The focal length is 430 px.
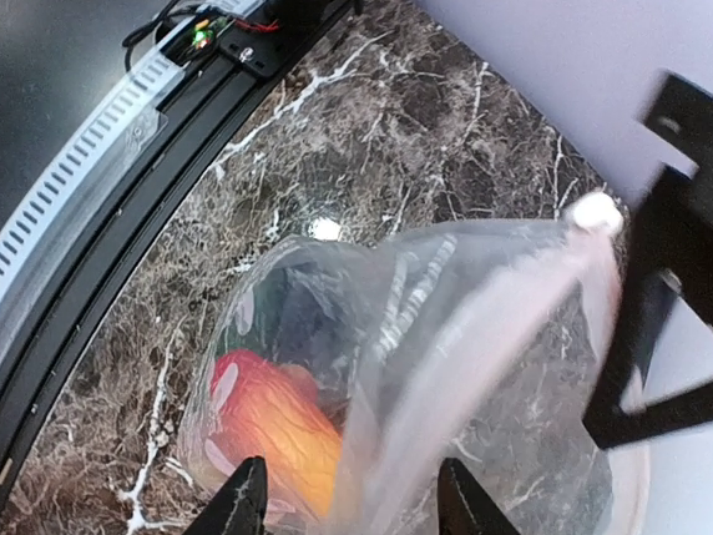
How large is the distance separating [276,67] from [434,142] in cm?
20.0

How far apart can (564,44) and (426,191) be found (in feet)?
1.034

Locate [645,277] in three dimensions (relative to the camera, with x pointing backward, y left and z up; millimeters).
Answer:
(-96, -77, -3)

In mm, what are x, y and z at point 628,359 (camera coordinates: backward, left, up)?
(-108, -81, -28)

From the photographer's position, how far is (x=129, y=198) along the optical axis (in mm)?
343

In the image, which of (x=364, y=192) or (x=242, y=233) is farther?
(x=364, y=192)

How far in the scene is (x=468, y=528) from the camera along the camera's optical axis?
2.69 inches

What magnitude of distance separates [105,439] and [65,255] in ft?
0.531

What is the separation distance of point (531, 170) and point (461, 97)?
0.137 m

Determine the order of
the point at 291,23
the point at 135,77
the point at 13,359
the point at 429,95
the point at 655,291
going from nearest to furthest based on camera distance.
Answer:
the point at 655,291
the point at 13,359
the point at 135,77
the point at 291,23
the point at 429,95

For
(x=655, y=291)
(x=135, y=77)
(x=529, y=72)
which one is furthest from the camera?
(x=529, y=72)

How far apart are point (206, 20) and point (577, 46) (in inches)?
19.09

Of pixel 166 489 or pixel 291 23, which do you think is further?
pixel 291 23

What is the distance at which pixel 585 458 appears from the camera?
50.6 cm

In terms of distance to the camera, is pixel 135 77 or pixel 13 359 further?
pixel 135 77

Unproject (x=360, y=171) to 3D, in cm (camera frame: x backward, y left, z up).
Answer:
(-43.6, -0.5, 9.9)

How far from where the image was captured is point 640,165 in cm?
59.3

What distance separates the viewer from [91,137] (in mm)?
331

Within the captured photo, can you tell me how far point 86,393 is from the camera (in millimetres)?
301

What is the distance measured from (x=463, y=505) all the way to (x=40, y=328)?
0.368m

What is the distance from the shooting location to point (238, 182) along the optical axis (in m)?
0.383

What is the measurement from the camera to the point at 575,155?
1.943 ft

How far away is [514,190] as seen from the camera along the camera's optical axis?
52.1 cm
